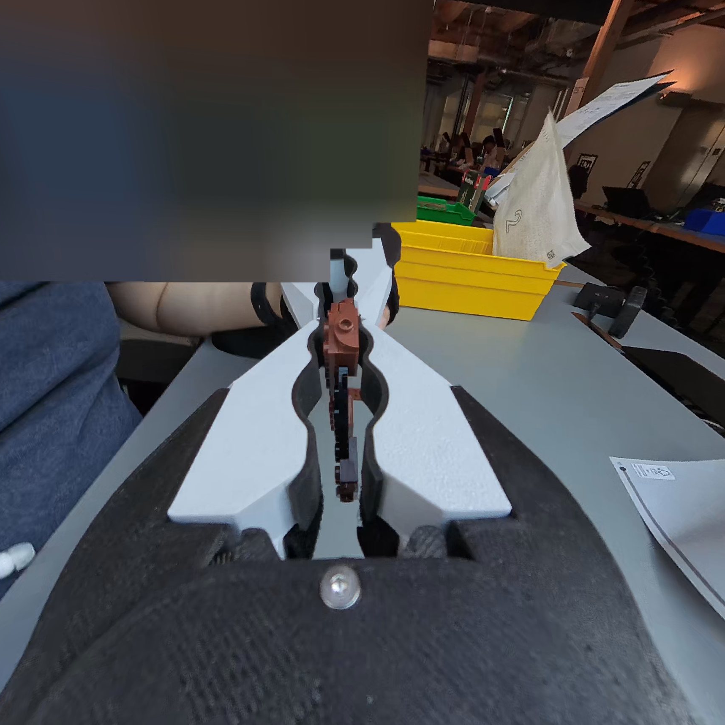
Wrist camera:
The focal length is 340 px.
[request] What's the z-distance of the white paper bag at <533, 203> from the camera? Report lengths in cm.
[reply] approximately 55.2 centimeters
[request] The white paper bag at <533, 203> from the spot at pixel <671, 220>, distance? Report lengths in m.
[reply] approximately 2.345 meters
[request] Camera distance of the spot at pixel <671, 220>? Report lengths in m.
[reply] approximately 2.147 meters
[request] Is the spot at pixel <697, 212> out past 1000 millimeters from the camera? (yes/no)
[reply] yes
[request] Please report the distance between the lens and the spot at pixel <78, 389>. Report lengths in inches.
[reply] approximately 9.6 inches
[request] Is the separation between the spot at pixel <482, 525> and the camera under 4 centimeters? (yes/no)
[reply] no
